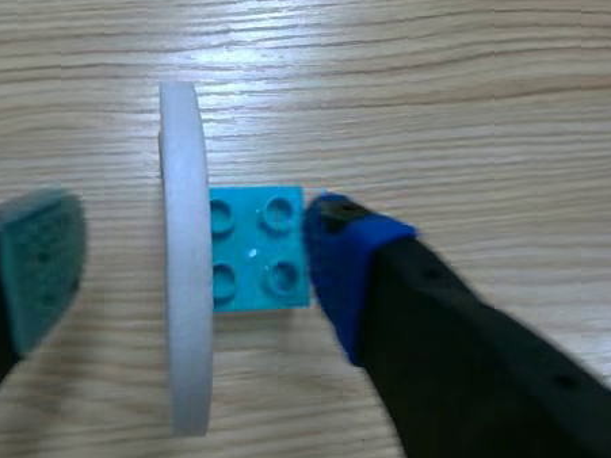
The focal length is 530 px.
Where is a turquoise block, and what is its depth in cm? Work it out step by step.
Pixel: (259, 258)
Endpoints: (257, 188), (262, 310)
Size in pixels = √((262 − 257)² + (310 − 188)²) = 122 px
Actual size ≈ 3.2 cm
Distance = focal length × actual size / size in pixels = 530 × 3.2 / 122 = 13.9 cm
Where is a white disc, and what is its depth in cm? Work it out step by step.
Pixel: (182, 138)
Endpoints: (182, 83), (194, 436)
Size in pixels = √((194 − 182)² + (436 − 83)²) = 353 px
Actual size ≈ 6.3 cm
Distance = focal length × actual size / size in pixels = 530 × 6.3 / 353 = 9.5 cm
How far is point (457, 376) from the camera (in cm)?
8.3
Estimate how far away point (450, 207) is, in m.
0.170
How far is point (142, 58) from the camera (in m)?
0.169
